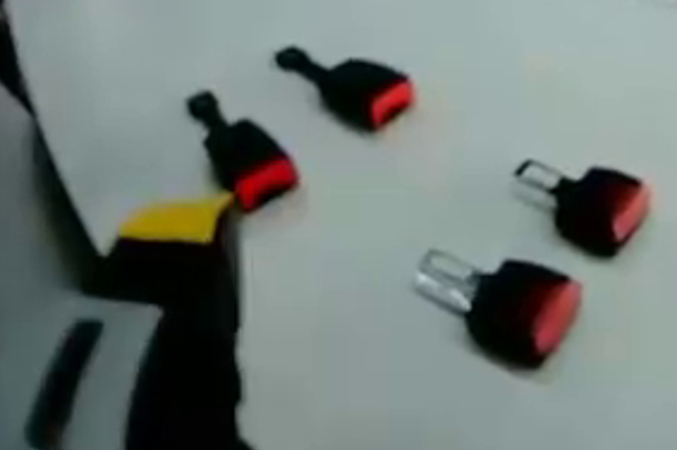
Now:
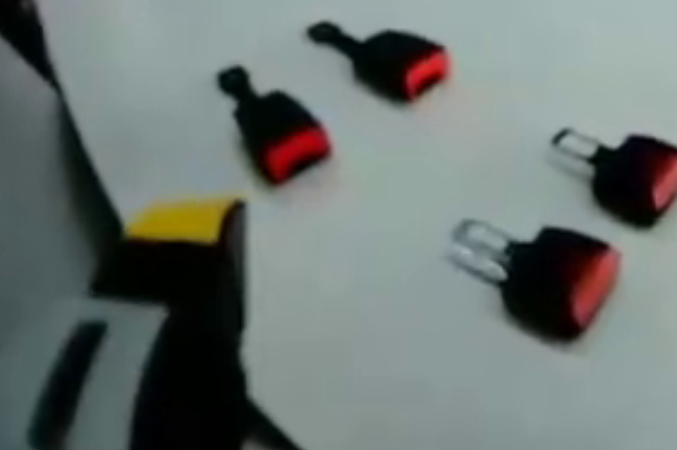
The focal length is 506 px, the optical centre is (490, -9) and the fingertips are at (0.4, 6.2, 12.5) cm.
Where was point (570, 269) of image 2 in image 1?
[532, 300]
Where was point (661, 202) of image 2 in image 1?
[622, 234]
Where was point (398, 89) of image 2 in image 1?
[364, 119]
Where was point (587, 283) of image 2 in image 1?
[548, 314]
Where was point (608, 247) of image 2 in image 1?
[569, 279]
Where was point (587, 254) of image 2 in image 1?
[548, 286]
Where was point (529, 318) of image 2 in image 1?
[492, 347]
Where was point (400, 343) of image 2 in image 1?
[368, 370]
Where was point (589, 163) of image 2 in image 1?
[551, 195]
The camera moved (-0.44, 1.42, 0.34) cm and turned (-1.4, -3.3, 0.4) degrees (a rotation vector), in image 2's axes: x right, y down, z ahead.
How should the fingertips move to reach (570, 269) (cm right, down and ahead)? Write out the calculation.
In image 1: (532, 300)
Lens distortion: too large to triangulate
Depth by eye ≈ 21.1 cm
Right of the camera ≈ 3.8 cm
Down from the camera ≈ 13.1 cm
From the fingertips = (right, down, depth) - fingertips = (3.8, 13.1, 21.1) - (0.4, 6.2, 12.5) = (3.4, 6.9, 8.6) cm
If I closed now, would that point be between the fingertips? no
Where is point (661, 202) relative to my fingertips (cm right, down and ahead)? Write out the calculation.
In image 1: (622, 234)
Lens distortion: too large to triangulate
Depth by eye ≈ 25.4 cm
Right of the camera ≈ 9.6 cm
Down from the camera ≈ 11.8 cm
From the fingertips = (right, down, depth) - fingertips = (9.6, 11.8, 25.4) - (0.4, 6.2, 12.5) = (9.2, 5.6, 12.9) cm
If I closed now, would that point be between the fingertips? no
